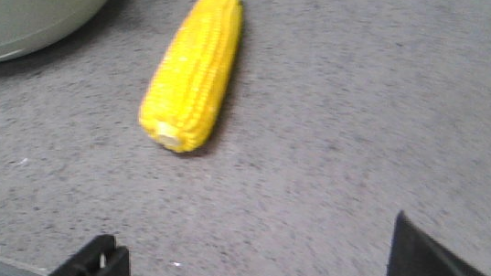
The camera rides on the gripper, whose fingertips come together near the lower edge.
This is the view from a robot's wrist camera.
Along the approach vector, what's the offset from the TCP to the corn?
7.7 inches

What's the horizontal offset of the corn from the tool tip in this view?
left by 1.9 inches

